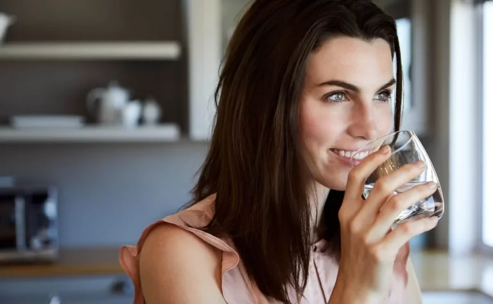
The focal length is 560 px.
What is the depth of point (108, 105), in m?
2.545
